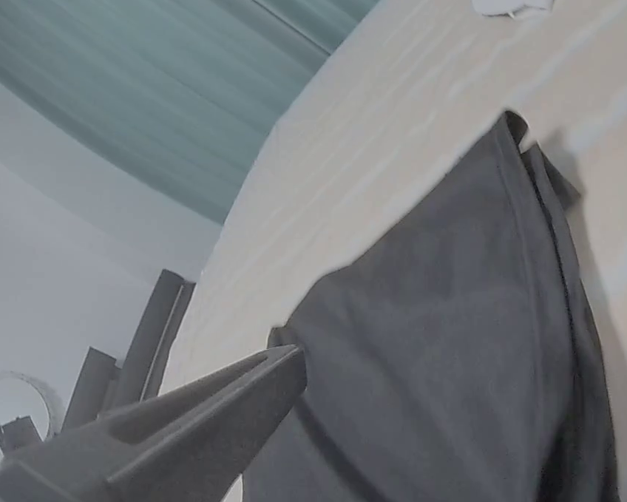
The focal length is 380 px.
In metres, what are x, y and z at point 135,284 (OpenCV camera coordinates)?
(-1.248, 0.259, 2.816)

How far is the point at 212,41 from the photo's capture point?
1774 mm

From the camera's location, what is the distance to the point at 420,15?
54.0 cm

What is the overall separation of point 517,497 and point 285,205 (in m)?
0.61

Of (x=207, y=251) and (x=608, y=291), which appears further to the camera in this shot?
(x=207, y=251)

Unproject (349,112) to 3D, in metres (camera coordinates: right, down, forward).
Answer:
(0.050, -0.223, 0.610)

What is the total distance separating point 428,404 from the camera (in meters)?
0.18

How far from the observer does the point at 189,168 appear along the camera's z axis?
2.54 meters

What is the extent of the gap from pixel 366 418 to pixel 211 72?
2044 millimetres

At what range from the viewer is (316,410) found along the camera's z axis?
0.27 metres

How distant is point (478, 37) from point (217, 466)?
1.252 feet

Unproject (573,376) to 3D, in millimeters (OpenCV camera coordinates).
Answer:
(85, 49, 114)

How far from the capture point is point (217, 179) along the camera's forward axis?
256.5 centimetres

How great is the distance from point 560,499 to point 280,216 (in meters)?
0.61

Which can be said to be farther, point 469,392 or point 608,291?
point 469,392

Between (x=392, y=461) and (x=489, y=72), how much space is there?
0.28 meters

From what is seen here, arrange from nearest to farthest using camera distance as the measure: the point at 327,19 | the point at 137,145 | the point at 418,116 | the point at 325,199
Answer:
the point at 418,116 → the point at 325,199 → the point at 327,19 → the point at 137,145

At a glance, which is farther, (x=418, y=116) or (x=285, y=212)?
(x=285, y=212)

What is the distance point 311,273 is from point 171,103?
6.808ft

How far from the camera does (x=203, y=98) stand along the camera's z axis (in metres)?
2.07

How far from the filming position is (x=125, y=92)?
2160mm

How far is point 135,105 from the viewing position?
7.278 feet

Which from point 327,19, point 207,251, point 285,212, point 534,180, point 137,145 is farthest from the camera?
point 207,251
